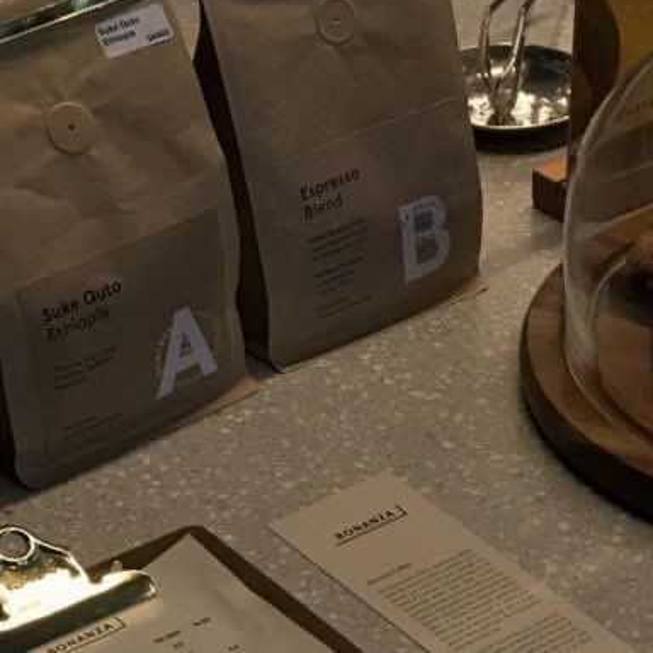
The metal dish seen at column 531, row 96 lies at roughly 5.5 ft from the camera.
